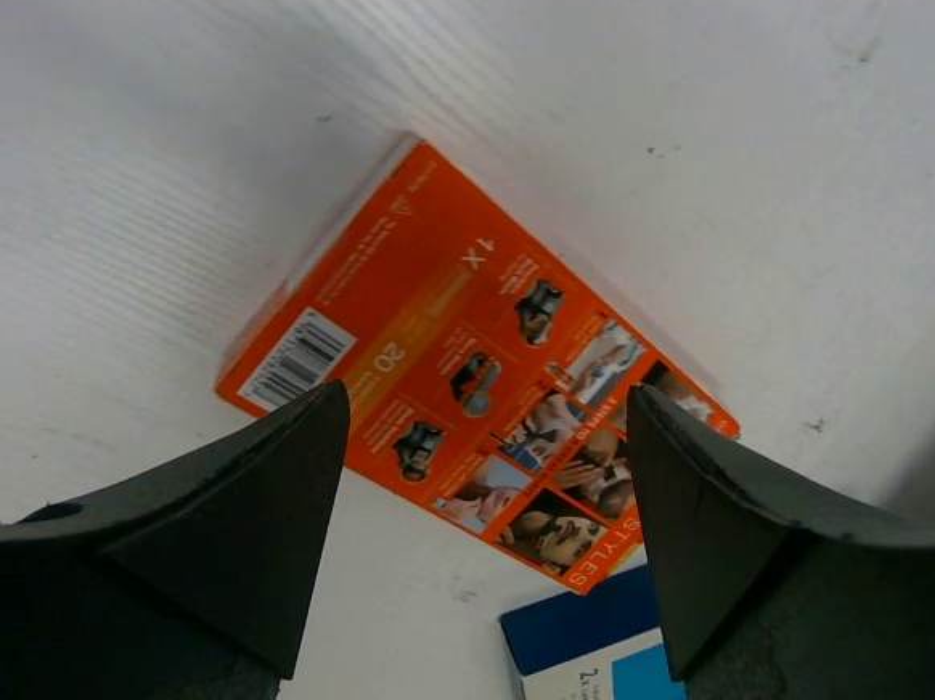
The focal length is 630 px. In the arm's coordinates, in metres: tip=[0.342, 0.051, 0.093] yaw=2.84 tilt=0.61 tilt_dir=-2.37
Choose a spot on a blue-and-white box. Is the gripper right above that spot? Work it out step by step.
Blue-and-white box: pixel (575, 647)
Spot straight below the gripper: (441, 315)
Gap right in the picture: about 0.053 m
Gap up in the picture: about -0.160 m
Picture right, in the arm's axes = (cos(yaw), sin(yaw)) = (cos(2.84), sin(2.84)) = (-0.955, 0.297)
Picture up, in the arm's axes = (-sin(yaw), cos(yaw)) = (-0.297, -0.955)
Move = gap right * picture right + gap up * picture up = 0.053 * (-0.955, 0.297) + (-0.160) * (-0.297, -0.955) = (-0.003, 0.169) m
Goal = tip + move = (0.342, 0.051) + (-0.003, 0.169) = (0.339, 0.220) m
Length of the move = sqrt((-0.003)^2 + 0.169^2) = 0.169 m
Lined up (within 0.02 m)? 0.169 >= 0.02, so no
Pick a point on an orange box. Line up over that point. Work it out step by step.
Orange box: pixel (487, 370)
Spot straight below the gripper: (441, 315)
Gap right in the picture: about 0.015 m
Gap up in the picture: about -0.021 m
Picture right, in the arm's axes = (cos(yaw), sin(yaw)) = (cos(2.84), sin(2.84)) = (-0.955, 0.297)
Picture up, in the arm's axes = (-sin(yaw), cos(yaw)) = (-0.297, -0.955)
Move = gap right * picture right + gap up * picture up = 0.015 * (-0.955, 0.297) + (-0.021) * (-0.297, -0.955) = (-0.008, 0.025) m
Goal = tip + move = (0.342, 0.051) + (-0.008, 0.025) = (0.334, 0.076) m
Length of the move = sqrt((-0.008)^2 + 0.025^2) = 0.026 m
Already lined up (within 0.02 m)? 0.026 >= 0.02, so no
